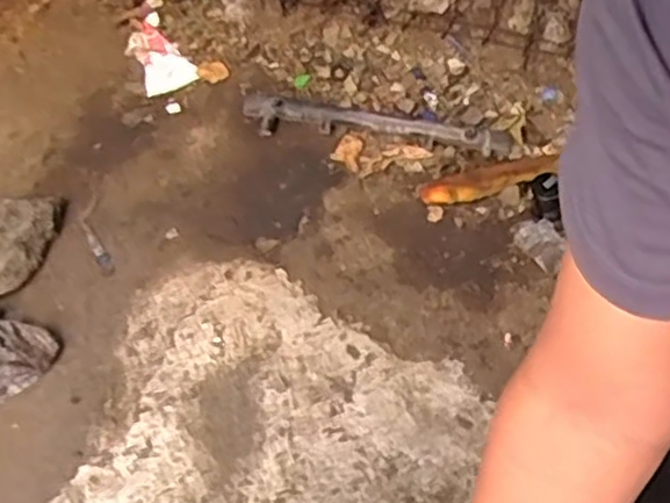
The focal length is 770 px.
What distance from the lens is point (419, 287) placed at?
1446 millimetres

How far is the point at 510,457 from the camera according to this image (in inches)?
15.77

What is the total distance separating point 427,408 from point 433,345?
0.393 feet

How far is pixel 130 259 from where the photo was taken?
4.997 ft

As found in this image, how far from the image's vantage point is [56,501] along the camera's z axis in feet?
4.177

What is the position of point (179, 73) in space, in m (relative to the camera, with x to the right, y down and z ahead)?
(-0.326, -0.389, 1.790)

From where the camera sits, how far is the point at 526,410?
1.278 ft

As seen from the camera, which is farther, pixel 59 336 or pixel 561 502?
pixel 59 336

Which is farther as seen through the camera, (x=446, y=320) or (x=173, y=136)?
(x=173, y=136)

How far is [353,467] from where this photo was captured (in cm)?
127.1

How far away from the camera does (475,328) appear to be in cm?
137.5

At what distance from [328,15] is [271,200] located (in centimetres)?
44.3

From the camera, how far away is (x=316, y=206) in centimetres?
155.3

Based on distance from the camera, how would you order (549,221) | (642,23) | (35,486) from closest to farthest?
(642,23)
(35,486)
(549,221)

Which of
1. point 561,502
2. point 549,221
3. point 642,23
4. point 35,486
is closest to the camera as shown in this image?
point 642,23

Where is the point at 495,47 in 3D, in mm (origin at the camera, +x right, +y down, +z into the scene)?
(345, -432, 1606)

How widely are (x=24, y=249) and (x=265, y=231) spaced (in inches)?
16.53

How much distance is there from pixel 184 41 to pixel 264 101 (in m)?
0.319

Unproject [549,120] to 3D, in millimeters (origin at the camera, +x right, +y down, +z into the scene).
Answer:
(455, -275, 1566)

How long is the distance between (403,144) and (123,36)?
2.321 ft

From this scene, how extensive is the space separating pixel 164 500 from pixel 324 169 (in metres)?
0.691

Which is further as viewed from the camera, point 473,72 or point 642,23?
point 473,72

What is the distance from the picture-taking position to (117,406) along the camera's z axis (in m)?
1.363
